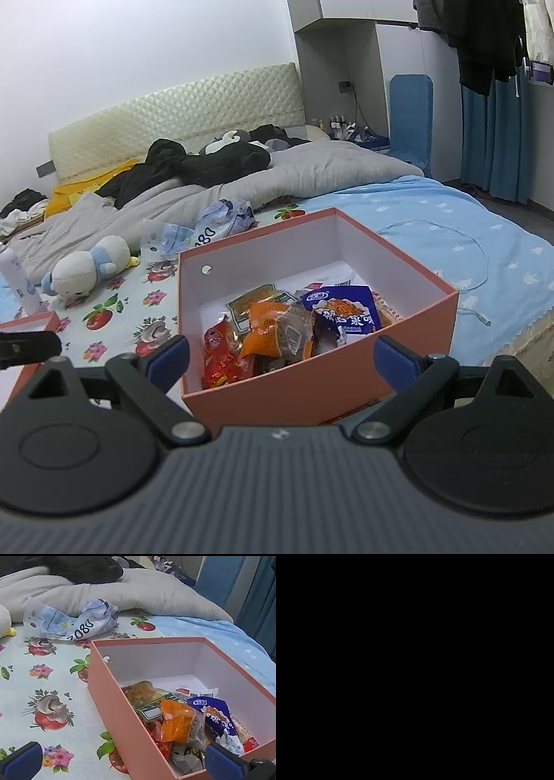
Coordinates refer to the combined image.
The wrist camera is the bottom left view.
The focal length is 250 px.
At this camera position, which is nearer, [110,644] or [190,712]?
[190,712]

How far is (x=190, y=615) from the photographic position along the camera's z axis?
1.02 m

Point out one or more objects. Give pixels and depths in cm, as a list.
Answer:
- orange packet (176, 718): 41.8 cm
- blue packet (217, 718): 45.7 cm
- crumpled plastic bag (74, 623): 68.5 cm
- open salmon-pink box (124, 710): 37.4 cm

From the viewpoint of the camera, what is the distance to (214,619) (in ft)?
3.50

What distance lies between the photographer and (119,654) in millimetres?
548

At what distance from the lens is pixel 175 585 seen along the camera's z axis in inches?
45.57

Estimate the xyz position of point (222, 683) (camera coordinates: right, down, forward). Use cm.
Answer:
(20.6, 3.4, 58.6)

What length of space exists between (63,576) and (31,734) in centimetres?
74.4

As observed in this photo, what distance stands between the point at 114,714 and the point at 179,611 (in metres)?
0.69

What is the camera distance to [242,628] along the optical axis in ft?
8.24

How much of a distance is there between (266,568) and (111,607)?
2094mm

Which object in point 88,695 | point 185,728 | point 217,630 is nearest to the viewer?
point 185,728

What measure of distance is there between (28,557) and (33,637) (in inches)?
19.37

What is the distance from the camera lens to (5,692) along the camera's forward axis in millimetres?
483

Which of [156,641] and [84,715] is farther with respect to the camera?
[156,641]

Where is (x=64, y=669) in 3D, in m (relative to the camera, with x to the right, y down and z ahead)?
(-0.177, 0.003, 0.591)

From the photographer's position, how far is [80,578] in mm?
936

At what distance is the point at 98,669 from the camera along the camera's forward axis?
47.6cm
